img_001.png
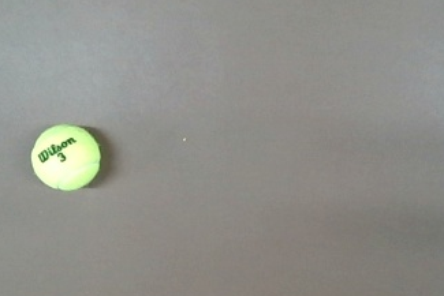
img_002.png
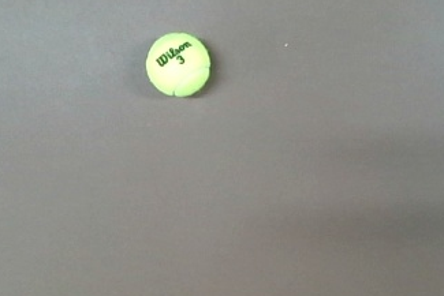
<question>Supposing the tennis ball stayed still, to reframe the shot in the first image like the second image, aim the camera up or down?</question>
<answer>down</answer>
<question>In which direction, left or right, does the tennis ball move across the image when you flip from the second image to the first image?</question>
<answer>left</answer>
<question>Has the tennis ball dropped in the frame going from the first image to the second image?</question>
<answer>no</answer>
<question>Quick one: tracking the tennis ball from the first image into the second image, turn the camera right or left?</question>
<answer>right</answer>
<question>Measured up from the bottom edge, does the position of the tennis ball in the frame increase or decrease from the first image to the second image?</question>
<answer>increase</answer>
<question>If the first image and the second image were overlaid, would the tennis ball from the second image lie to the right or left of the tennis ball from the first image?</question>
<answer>right</answer>
